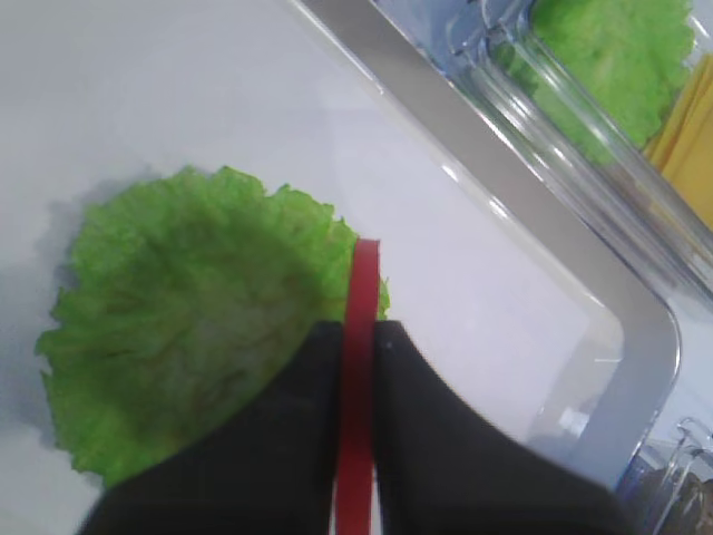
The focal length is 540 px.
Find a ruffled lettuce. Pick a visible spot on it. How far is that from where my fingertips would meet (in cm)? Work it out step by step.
Where the fingertips would meet: at (357, 362), depth ≈ 12.2 cm
Ruffled lettuce: at (188, 313), depth ≈ 18.2 cm
Forward = object depth - fingertip depth = 18.2 - 12.2 = 6.0 cm
Right of the fingertips ≈ -5.7 cm
Down from the fingertips ≈ -0.4 cm
Distance = √(forward² + right² + down²) = √(6.0² + (-5.7)² + (-0.4)²) = 8.3 cm
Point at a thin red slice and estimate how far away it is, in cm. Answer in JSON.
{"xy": [358, 334], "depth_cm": 11.8}
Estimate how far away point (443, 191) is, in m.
0.245
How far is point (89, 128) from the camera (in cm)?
19.2
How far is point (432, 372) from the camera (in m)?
0.091
